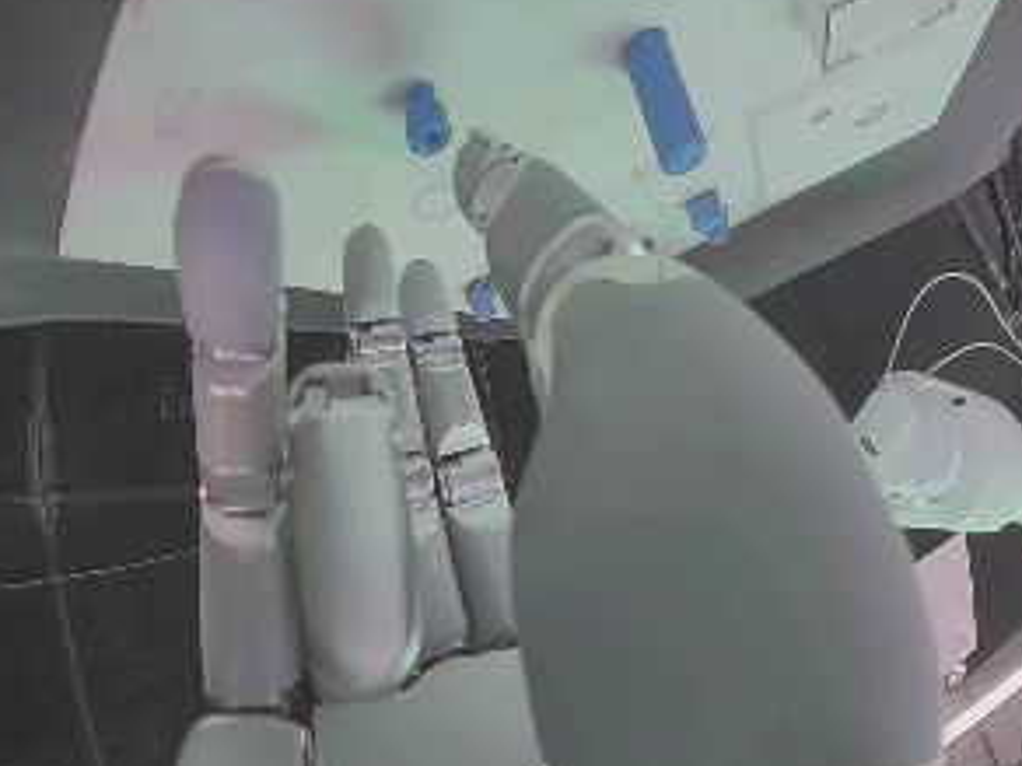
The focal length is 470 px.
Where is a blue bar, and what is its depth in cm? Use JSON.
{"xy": [677, 131], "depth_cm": 13.4}
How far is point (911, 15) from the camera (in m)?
0.14
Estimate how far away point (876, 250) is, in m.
0.65
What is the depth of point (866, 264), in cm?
65.7
